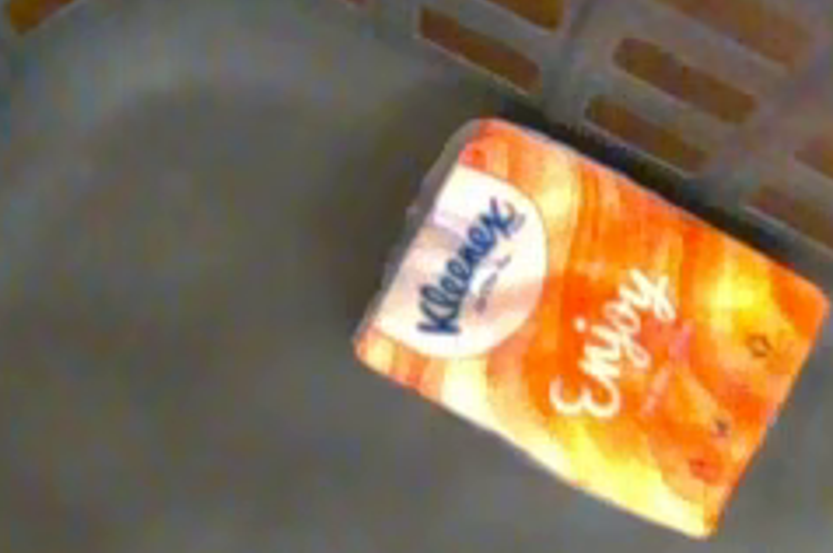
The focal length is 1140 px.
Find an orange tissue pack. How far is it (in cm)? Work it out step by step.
Position in the image: (589, 323)
Edge pixels: (407, 225), (768, 425)
Apparent span = sqrt((768 - 407)^2 + (425 - 225)^2) = 413 px
Actual span: about 9.4 cm
Distance from the camera = focal length * actual span / apparent span = 1140 * 9.4 / 413 = 25.9 cm
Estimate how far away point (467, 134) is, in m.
0.258
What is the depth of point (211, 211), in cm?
27.2
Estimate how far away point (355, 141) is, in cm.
27.5
